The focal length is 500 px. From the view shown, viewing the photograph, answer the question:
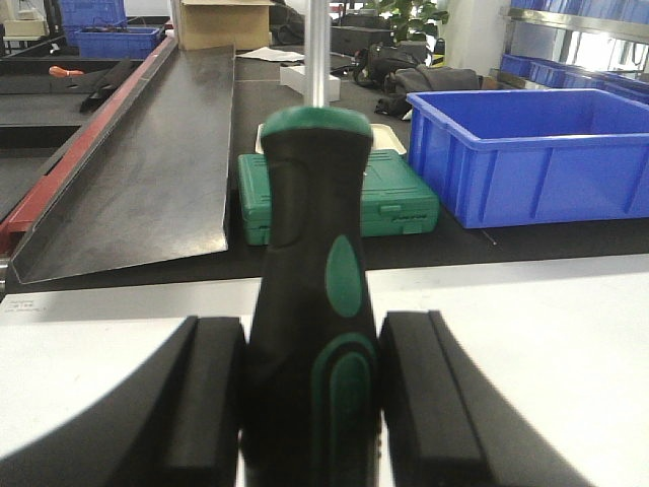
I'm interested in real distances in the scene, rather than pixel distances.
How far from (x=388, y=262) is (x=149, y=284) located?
0.40 m

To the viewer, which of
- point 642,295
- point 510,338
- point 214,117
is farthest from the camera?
point 214,117

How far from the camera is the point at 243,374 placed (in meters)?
0.10

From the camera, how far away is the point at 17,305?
0.75 m

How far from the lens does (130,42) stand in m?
2.78

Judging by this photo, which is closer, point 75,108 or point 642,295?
point 642,295

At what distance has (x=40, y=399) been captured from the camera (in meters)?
0.59

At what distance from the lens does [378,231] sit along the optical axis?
2.862 ft

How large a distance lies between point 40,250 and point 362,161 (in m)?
0.80

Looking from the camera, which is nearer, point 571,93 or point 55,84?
point 571,93

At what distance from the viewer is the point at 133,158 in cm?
113.8

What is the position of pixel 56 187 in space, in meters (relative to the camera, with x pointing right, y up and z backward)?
(-0.526, 0.071, -1.031)

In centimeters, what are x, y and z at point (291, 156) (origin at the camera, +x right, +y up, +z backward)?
(-0.5, 1.4, -10.4)

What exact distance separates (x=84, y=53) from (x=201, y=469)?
3.17 metres

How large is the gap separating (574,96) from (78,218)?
1081 millimetres

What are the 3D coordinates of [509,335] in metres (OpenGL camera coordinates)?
(0.279, -0.161, -0.716)

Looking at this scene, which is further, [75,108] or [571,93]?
[75,108]

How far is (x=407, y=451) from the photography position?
0.08 meters

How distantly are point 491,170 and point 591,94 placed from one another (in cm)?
49.6

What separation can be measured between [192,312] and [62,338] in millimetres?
173

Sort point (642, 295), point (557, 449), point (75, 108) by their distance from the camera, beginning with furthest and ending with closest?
point (75, 108) → point (642, 295) → point (557, 449)

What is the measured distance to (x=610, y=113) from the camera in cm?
112.9

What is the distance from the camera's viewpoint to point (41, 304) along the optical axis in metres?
0.75
